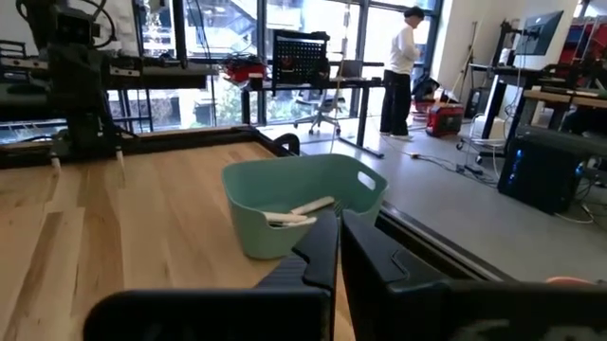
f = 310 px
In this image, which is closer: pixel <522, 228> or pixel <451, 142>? Pixel <522, 228>
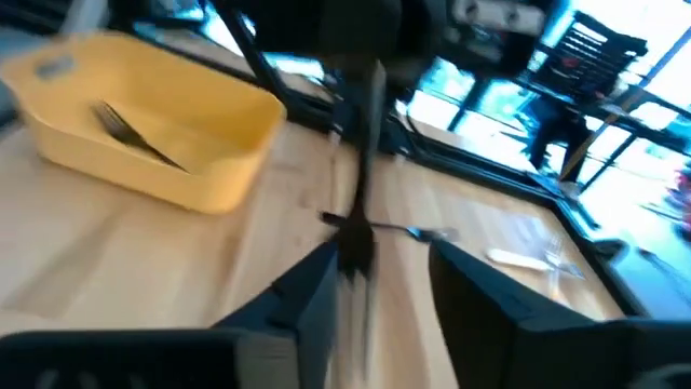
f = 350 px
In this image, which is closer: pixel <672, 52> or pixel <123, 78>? Pixel <123, 78>
